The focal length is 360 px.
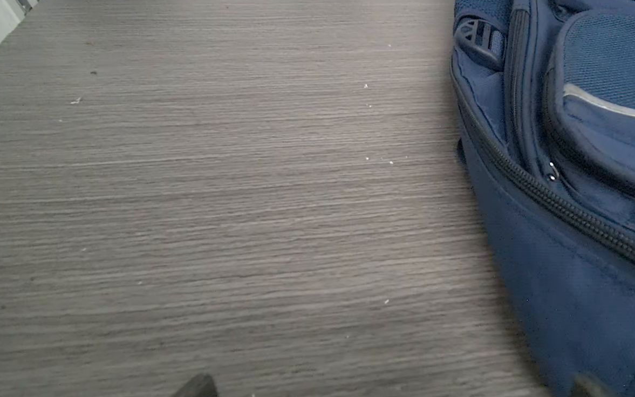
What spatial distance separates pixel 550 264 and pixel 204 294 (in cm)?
15.3

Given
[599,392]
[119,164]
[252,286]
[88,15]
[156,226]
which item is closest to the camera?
[599,392]

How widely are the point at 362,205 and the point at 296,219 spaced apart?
0.122ft

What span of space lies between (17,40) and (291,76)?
225mm

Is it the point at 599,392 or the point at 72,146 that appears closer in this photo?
the point at 599,392

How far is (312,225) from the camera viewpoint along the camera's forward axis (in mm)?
202

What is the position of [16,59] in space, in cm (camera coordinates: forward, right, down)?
(32.5, -22.2, -9.9)

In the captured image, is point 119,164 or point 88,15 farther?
point 88,15

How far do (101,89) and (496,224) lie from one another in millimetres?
283

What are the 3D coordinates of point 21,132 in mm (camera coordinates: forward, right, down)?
(271, -182, -39)

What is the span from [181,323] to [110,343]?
0.093ft

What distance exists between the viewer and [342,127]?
24.6 centimetres

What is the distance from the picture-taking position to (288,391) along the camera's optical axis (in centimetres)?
15.5

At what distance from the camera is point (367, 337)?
16.3 cm

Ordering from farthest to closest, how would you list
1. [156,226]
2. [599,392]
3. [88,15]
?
[88,15] > [156,226] > [599,392]

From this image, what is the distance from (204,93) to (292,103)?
0.211 feet

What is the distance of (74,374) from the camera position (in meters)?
0.172

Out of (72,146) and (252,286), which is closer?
(252,286)

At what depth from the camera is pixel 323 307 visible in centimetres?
17.4

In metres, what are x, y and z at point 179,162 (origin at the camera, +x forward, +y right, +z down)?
(0.241, -0.080, -0.021)

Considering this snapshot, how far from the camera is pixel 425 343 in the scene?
0.157 metres

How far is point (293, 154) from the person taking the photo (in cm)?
23.4

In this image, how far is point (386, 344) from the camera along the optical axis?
0.159 meters
